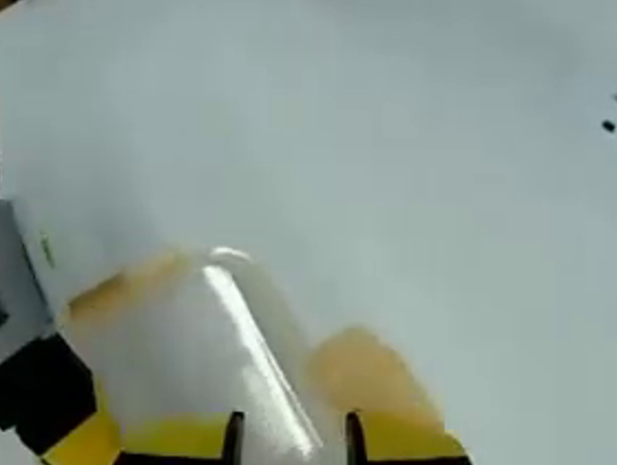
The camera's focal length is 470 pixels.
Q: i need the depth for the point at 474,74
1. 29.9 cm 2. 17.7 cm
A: 1
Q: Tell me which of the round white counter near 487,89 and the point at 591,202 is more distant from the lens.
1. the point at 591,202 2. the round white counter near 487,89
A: 2
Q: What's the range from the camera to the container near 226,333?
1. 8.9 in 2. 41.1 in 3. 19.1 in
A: 1
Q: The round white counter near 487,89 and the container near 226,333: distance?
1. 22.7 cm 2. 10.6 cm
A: 1
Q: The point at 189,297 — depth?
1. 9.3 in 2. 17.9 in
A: 1
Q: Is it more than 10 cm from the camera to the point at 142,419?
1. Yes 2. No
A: 1
